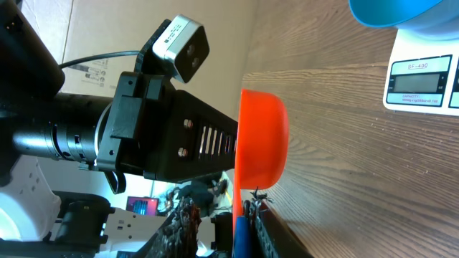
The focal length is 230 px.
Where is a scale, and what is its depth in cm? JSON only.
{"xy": [421, 90], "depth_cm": 27.1}
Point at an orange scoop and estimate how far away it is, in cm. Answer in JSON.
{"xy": [262, 147], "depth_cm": 12.1}
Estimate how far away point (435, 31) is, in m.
0.247
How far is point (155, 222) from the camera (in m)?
0.417
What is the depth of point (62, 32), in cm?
76.6
